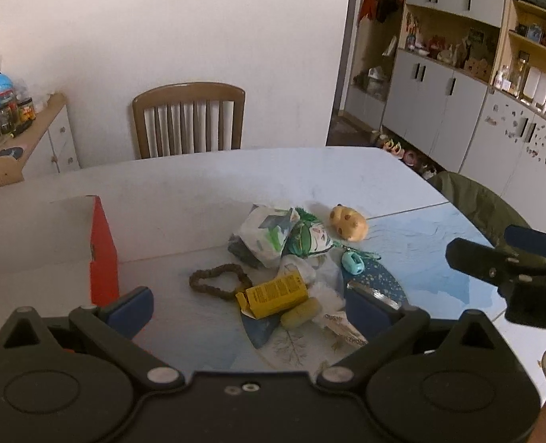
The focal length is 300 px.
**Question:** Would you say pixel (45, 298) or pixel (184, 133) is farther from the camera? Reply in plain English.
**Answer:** Depth comparison of pixel (45, 298) and pixel (184, 133): the farther is pixel (184, 133).

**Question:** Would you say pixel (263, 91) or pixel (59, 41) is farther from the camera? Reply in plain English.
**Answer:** Depth comparison of pixel (263, 91) and pixel (59, 41): the farther is pixel (263, 91).

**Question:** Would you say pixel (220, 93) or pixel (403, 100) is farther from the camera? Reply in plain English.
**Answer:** Depth comparison of pixel (220, 93) and pixel (403, 100): the farther is pixel (403, 100).

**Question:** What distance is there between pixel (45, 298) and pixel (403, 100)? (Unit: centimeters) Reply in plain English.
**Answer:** The distance separating pixel (45, 298) and pixel (403, 100) is roughly 275.9 centimetres.

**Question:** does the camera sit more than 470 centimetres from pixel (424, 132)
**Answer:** No.

